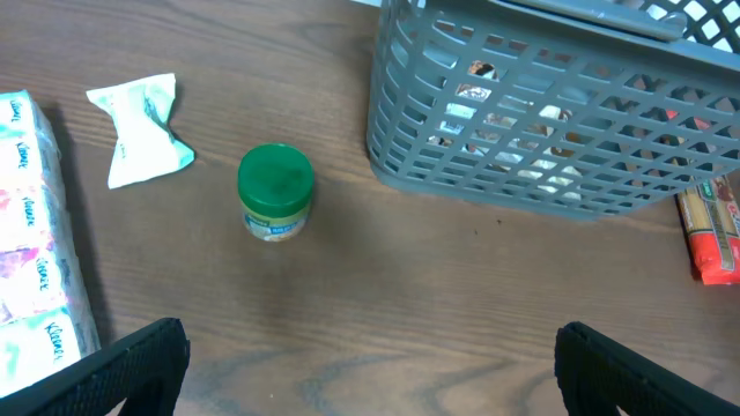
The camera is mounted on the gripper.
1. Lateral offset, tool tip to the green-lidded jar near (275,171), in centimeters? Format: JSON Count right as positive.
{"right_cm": -8.5}
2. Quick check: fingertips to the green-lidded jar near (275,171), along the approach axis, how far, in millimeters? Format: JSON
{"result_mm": 240}
